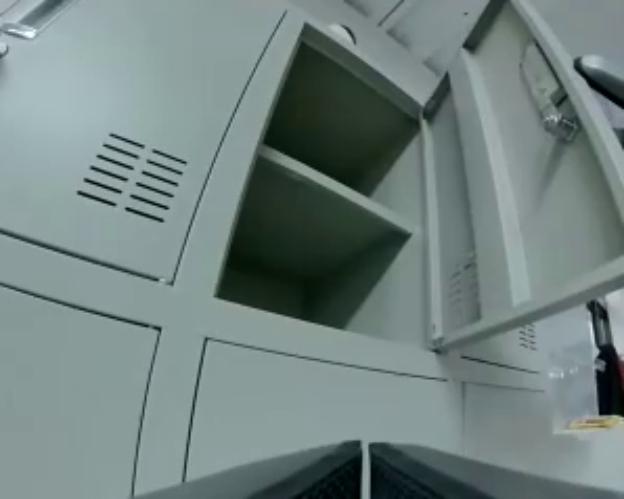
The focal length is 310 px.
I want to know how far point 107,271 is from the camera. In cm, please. I'd say 20.2cm.
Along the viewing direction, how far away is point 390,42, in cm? It's 138.3cm away.
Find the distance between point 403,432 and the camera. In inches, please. 10.4in.
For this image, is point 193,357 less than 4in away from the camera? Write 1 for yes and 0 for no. 0
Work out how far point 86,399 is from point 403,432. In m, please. Close to 0.262m.
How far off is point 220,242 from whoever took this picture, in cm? Its depth is about 25.1cm.
